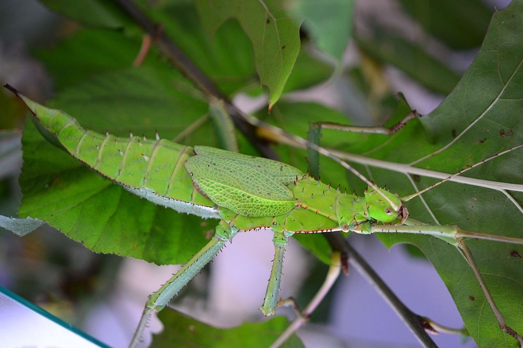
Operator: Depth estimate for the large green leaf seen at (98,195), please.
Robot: 20.0 cm.
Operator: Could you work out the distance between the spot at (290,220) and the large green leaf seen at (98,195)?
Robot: 6.6 cm.
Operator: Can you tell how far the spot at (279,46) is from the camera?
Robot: 16.3 cm.
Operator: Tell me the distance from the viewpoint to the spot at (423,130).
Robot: 20.3 cm.
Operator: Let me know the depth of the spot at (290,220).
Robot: 19.3 cm.
